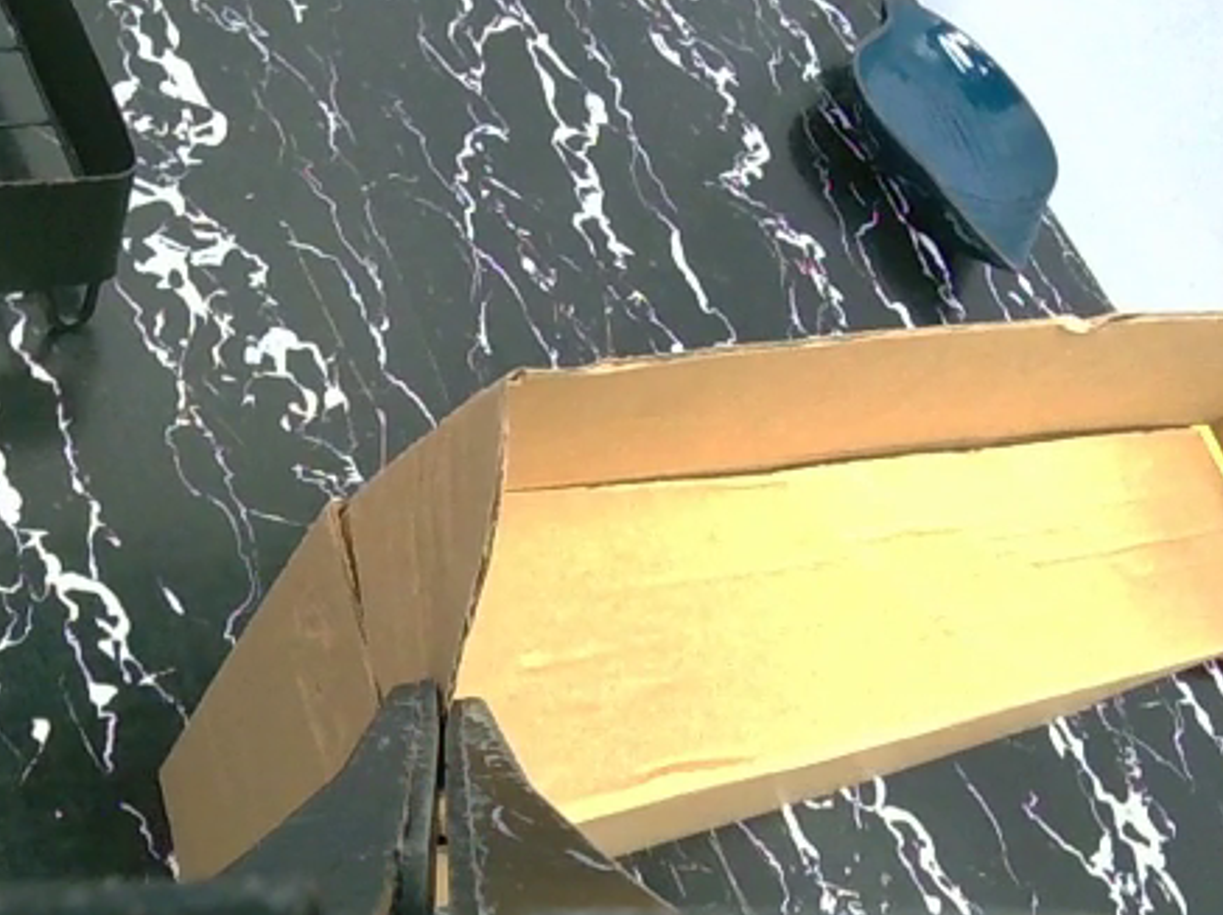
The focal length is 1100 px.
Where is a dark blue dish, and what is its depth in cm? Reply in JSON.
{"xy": [958, 130], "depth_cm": 68.0}
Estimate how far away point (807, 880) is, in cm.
41.2
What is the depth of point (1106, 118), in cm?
74.7
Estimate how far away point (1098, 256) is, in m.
0.72
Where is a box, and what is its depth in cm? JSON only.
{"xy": [734, 583], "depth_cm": 20.7}
